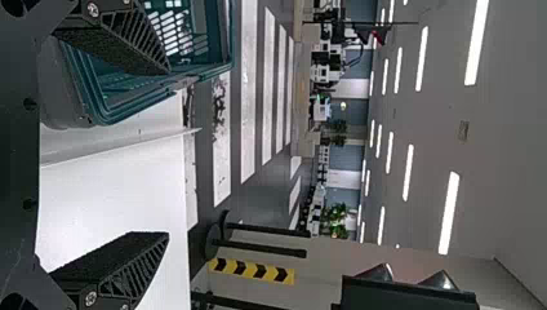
**How far away from the viewer does pixel <490, 195> sit?**
approx. 9.5 feet

**Which sits in front relative to the camera, pixel <474, 79> or pixel <507, 240>?**
pixel <507, 240>

**Work out how far pixel <236, 132> is from the camera's viewpoint.**
approx. 10.1 feet

